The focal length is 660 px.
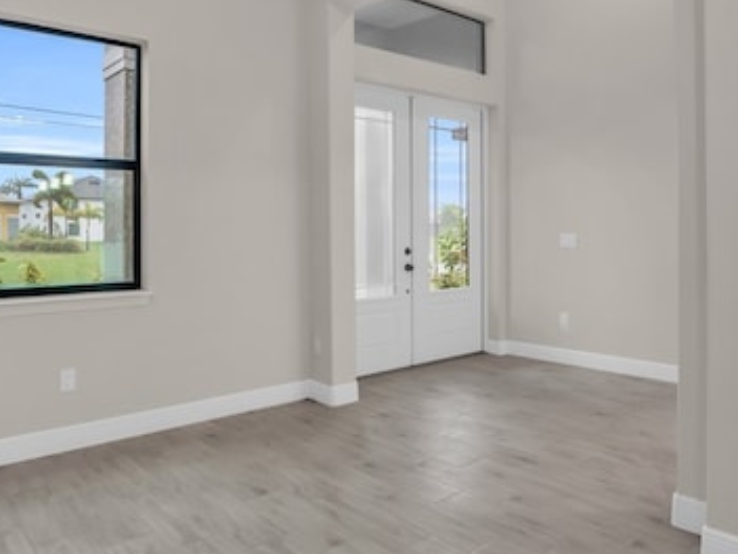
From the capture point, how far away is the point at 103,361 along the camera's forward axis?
4.02 m

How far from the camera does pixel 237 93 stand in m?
4.42

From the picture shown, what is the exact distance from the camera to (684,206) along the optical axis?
253cm

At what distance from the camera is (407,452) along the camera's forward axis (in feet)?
12.3

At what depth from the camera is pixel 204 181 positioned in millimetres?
4309

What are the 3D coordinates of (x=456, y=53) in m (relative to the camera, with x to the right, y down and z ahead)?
(0.79, -2.02, 5.80)

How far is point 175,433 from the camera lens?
420cm

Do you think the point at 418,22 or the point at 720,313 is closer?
the point at 720,313

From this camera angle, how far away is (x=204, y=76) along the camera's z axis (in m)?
4.27

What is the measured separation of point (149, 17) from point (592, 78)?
3481 millimetres

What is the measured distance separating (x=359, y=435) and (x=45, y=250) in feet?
6.82

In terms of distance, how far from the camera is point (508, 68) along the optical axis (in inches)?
237

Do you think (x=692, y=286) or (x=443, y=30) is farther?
(x=443, y=30)

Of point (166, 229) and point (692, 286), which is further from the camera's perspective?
point (166, 229)

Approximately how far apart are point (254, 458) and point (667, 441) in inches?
90.9

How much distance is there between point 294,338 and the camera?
484cm

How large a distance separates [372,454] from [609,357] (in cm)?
263

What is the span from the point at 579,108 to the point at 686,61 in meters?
3.14

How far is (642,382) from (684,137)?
10.0 feet

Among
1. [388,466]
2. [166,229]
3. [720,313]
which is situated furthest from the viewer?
[166,229]

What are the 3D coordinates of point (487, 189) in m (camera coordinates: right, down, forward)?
(1.12, -0.82, 6.11)

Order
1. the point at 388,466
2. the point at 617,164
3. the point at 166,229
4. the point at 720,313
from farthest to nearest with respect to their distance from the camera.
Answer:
the point at 617,164 > the point at 166,229 > the point at 388,466 > the point at 720,313

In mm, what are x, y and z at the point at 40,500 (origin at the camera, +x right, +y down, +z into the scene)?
(-1484, 1006, 3250)
